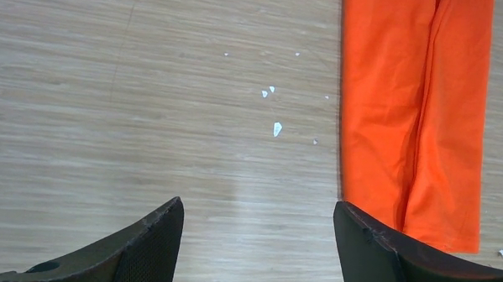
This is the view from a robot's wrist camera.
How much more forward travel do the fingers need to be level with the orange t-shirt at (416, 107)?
Around 229 mm forward.
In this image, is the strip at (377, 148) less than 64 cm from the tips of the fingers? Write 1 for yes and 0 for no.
1
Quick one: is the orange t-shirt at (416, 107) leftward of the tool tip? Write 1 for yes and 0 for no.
0
